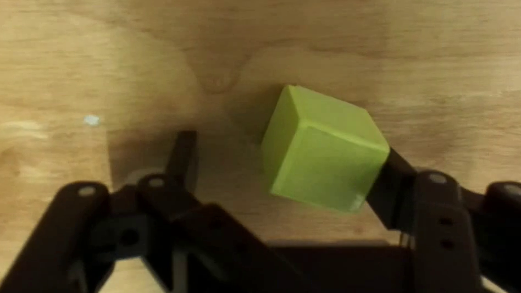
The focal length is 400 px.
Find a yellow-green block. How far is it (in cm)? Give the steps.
Pixel: (330, 155)
Edge pixels: (265, 132), (379, 172)
Size in the image = √((379 − 265)² + (172 − 132)²) = 121 px
Real size ≈ 4.2 cm
Distance = focal length × real size / size in the image = 400 × 4.2 / 121 = 13.9 cm
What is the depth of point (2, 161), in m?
0.16
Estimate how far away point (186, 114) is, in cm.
15.4
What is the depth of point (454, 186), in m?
0.12
